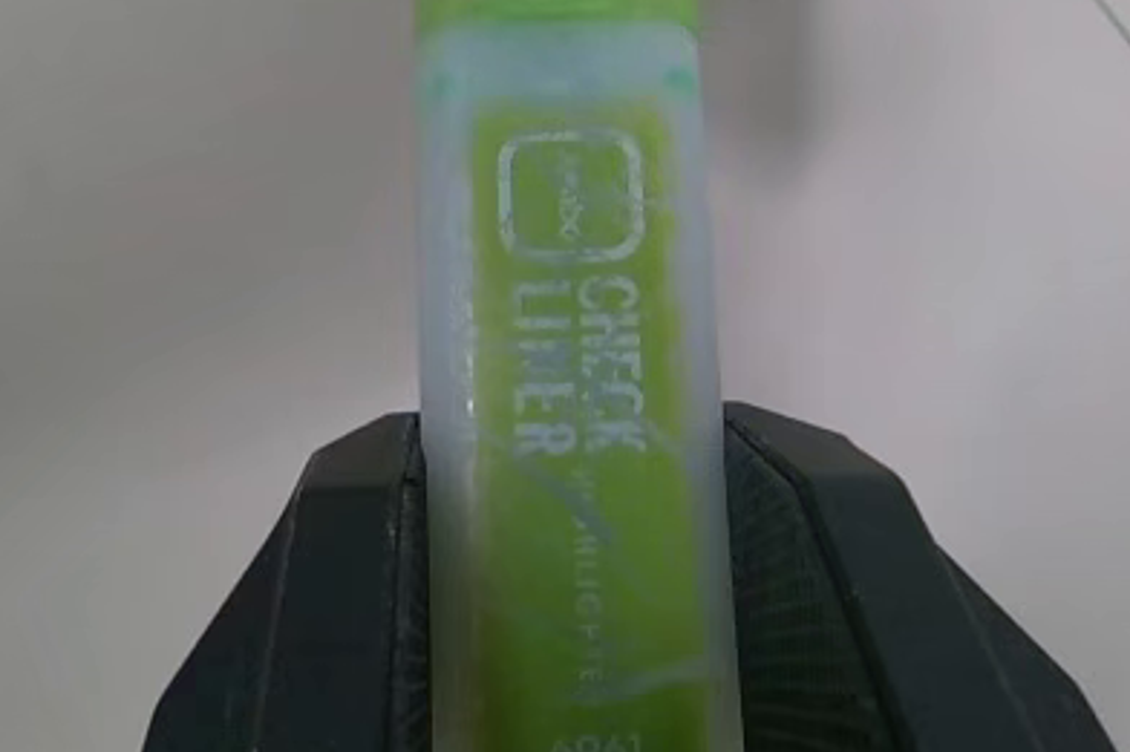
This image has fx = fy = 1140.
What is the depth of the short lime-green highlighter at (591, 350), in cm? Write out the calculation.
True size ≈ 2.2 cm
Edge pixels: (423, 355), (714, 347)
Size in pixels = sqrt((714 - 423)^2 + (355 - 347)^2) = 291 px
Depth = focal length * true size / size in pixels = 1140 * 2.2 / 291 = 8.6 cm
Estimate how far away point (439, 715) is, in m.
0.082
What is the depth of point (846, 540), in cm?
7.0
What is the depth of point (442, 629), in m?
0.083
